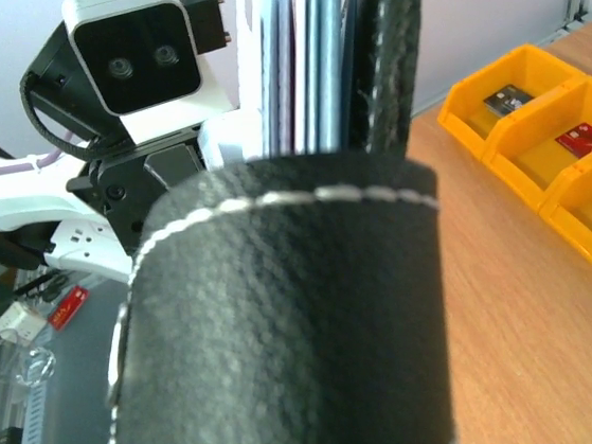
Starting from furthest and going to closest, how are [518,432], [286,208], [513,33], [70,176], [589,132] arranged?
[513,33] → [589,132] → [518,432] → [70,176] → [286,208]

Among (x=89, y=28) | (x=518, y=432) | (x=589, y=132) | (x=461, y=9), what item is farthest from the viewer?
(x=461, y=9)

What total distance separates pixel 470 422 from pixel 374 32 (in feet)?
1.711

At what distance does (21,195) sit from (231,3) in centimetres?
39.7

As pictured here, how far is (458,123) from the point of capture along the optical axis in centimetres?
66.1

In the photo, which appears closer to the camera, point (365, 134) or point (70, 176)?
point (365, 134)

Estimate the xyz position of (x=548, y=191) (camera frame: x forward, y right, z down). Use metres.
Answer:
(0.528, 0.328, -0.040)

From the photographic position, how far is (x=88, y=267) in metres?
0.498

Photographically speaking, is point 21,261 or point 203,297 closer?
point 203,297

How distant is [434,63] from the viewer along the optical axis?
2.534 feet

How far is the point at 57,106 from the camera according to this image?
240 millimetres

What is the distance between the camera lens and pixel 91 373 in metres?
0.737

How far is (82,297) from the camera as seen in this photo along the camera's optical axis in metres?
0.849

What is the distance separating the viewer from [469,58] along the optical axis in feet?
2.586

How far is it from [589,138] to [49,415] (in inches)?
38.39

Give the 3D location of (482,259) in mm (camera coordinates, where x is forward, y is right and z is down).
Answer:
(570, 259, 51)

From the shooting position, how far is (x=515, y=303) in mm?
523

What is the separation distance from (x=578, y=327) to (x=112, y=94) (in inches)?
21.38

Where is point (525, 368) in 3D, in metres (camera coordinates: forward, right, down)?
(0.481, 0.269, 0.171)

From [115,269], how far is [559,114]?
0.644 meters

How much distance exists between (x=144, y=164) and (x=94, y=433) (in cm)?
65.5

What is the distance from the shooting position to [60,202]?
0.367 metres

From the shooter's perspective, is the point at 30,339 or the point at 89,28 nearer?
the point at 89,28
